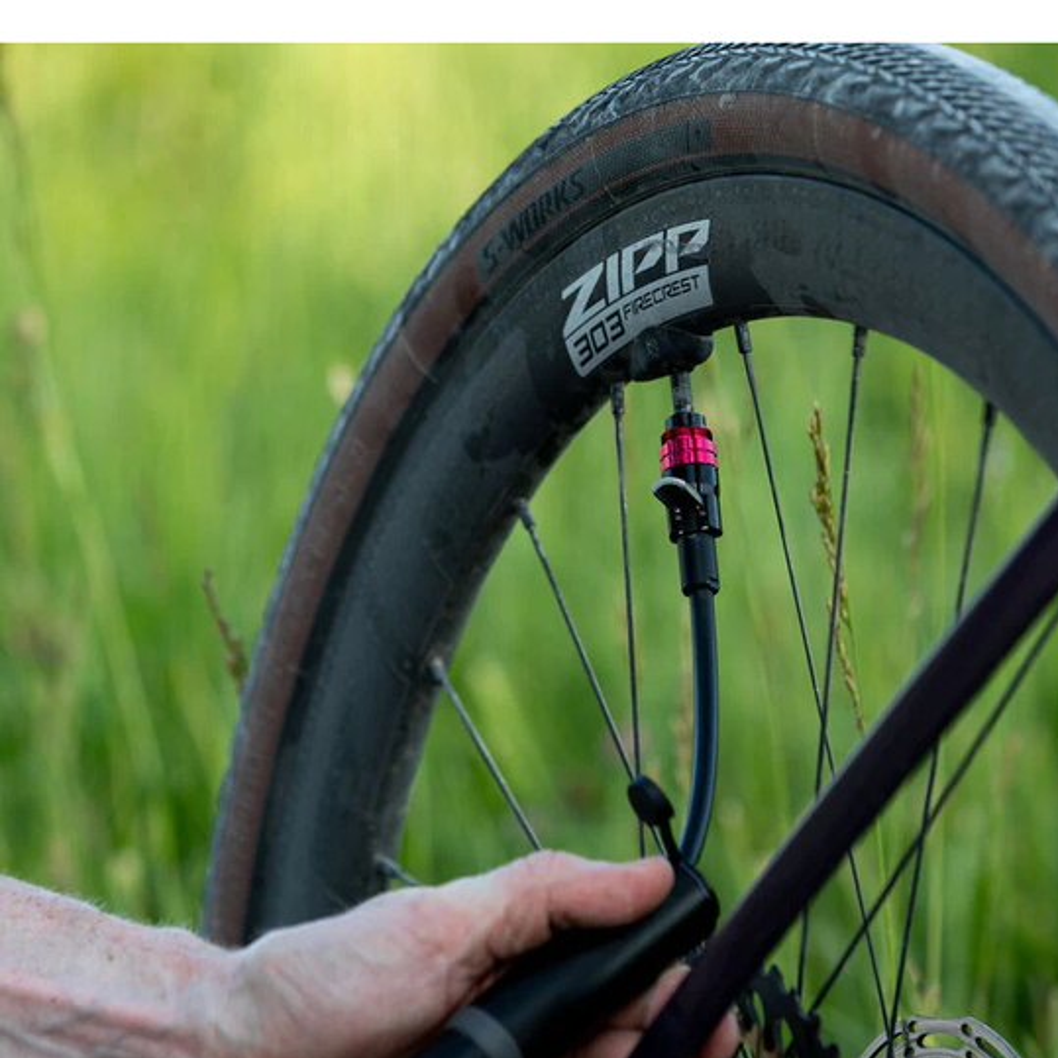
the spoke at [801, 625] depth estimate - 81.1 cm
